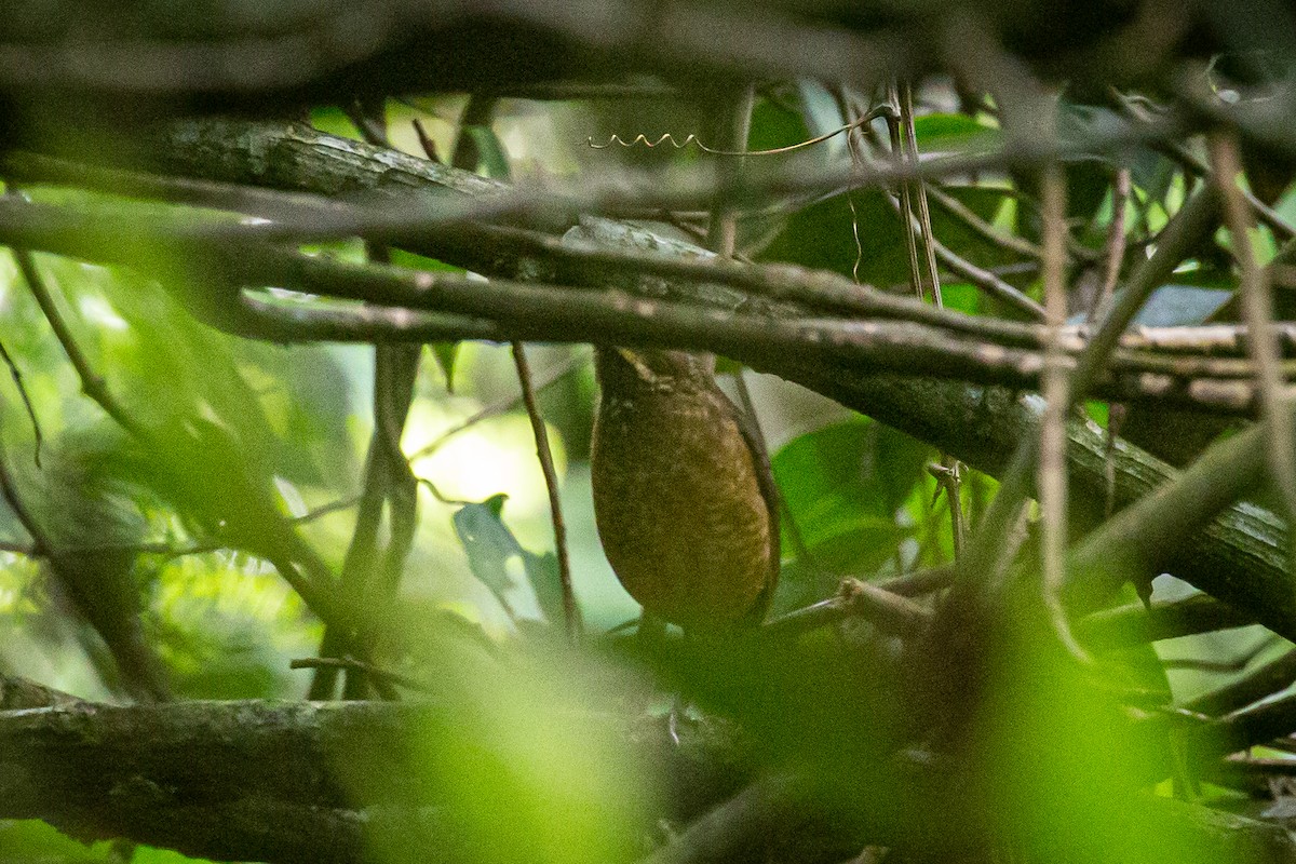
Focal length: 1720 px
Planning a pinch grasp on the green leaf at pixel (850, 489): how wide is it?
a: 0.07 m b: 0.04 m c: 0.12 m d: 0.02 m
a
I'm wondering whether the brown bird at pixel (683, 493) is less wide than 0.19 m.
a: No b: Yes
b
quick check: the brown bird at pixel (683, 493) or the green leaf at pixel (850, 489) closer to cam?
a: the brown bird b: the green leaf
a
